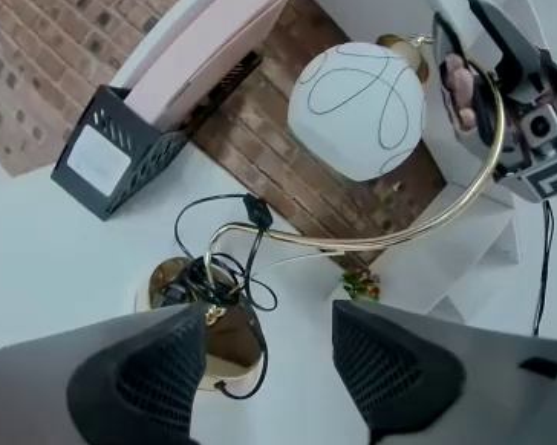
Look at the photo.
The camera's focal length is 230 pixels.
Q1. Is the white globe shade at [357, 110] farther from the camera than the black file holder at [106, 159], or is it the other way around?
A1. the black file holder

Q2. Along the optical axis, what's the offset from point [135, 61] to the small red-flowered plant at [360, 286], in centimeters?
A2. 37.3 centimetres

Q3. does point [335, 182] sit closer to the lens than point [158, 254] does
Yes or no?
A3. no

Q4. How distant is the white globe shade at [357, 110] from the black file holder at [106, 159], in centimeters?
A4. 24.4 centimetres

